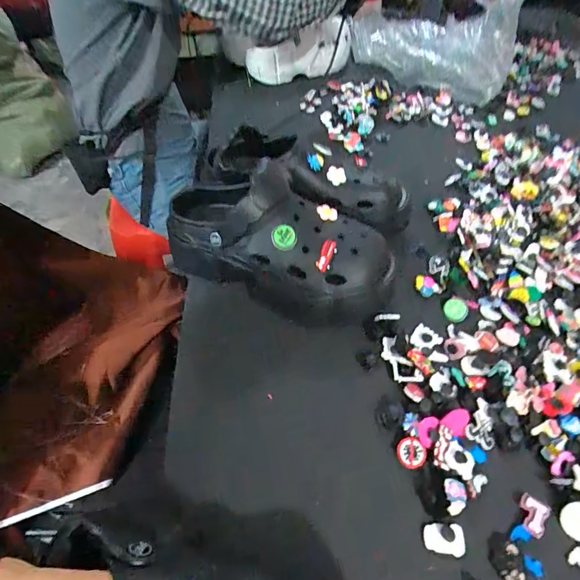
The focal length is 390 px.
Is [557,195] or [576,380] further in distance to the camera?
[557,195]

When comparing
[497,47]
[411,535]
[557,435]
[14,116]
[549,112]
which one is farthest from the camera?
[14,116]

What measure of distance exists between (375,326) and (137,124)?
68.7 cm

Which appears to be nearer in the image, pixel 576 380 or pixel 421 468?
pixel 421 468

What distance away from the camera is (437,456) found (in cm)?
33.9

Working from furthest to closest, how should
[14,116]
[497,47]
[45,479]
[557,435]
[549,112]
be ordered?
[14,116], [497,47], [549,112], [45,479], [557,435]

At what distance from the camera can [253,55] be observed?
2.718 feet

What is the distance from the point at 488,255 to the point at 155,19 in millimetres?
688

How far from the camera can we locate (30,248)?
2.555 feet

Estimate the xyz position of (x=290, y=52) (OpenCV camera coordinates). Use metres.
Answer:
(0.002, -0.498, 0.816)

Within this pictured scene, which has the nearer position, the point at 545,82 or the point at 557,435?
the point at 557,435

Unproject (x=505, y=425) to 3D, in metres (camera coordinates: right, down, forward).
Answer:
(0.201, 0.126, 0.363)

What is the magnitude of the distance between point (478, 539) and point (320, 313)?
23.7 cm

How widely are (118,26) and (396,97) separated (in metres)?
0.52

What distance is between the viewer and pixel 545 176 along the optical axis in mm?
559

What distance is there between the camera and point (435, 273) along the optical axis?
488 millimetres

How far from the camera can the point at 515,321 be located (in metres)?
0.44

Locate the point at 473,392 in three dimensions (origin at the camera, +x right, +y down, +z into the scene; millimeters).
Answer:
(180, 101, 382)

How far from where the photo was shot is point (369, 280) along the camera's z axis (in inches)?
16.16

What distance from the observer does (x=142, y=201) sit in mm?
902

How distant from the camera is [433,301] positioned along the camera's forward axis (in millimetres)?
462

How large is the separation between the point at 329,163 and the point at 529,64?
73.0 centimetres

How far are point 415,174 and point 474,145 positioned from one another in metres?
0.17
